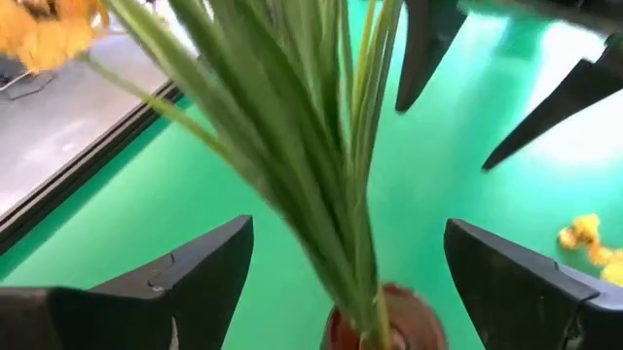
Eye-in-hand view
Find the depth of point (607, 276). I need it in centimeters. 21.2
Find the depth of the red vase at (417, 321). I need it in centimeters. 11.8
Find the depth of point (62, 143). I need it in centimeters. 171.2
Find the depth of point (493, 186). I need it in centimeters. 27.1
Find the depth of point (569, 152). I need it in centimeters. 28.6
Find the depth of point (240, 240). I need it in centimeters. 9.9
